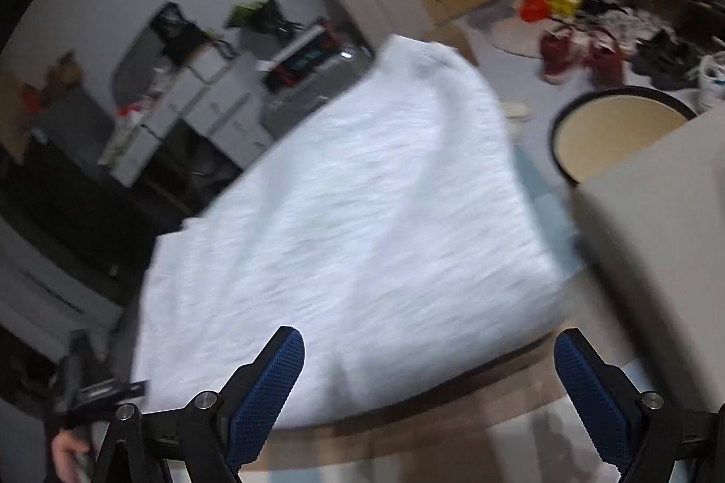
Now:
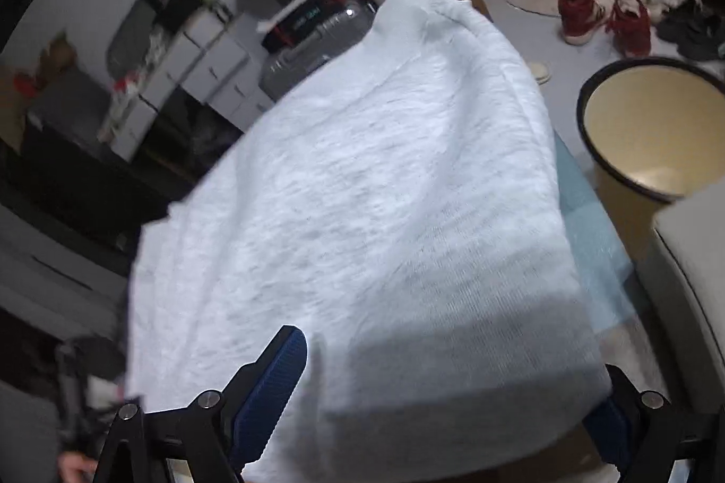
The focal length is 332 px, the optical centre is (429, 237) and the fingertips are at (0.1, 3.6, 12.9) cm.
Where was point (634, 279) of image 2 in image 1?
[582, 244]
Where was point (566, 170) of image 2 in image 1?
[535, 189]
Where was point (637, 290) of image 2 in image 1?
[585, 252]
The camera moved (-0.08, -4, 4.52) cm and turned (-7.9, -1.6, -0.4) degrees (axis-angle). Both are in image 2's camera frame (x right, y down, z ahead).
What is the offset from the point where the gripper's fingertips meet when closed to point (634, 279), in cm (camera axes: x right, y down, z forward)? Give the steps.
In image 1: (582, 244)
Lens distortion: large, but it has little effect on this depth
With the camera's turn undone = (582, 244) rotated by (7.9, 1.6, 0.4) degrees = (595, 199)
Parallax in y = 199 − 279 = -80 px
Pixels from centre = 199 − 237 = -38 px
Depth = (focal length × move down − pixels from centre × move ahead) ÷ parallax = (332 × (-4) − (-38) × 4.52) ÷ (-80) = (-1328 − (-171.76)) ÷ (-80) = -1156.24 ÷ (-80) = 14.5 cm
Right of the camera ≈ 10.4 cm
Down from the camera ≈ 2.1 cm
From the fingertips = (right, down, depth) − fingertips = (10.4, 2.1, 14.5) − (0.1, 3.6, 12.9) = (10.3, -1.5, 1.6) cm
Between the fingers? no
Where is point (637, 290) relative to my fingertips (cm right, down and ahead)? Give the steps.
In image 1: (585, 252)
Lens distortion: too large to triangulate
Estimated depth ≈ 13.5 cm
Right of the camera ≈ 10.0 cm
Down from the camera ≈ 2.5 cm
From the fingertips = (right, down, depth) − fingertips = (10.0, 2.5, 13.5) − (0.1, 3.6, 12.9) = (9.9, -1.1, 0.6) cm
Between the fingers? no
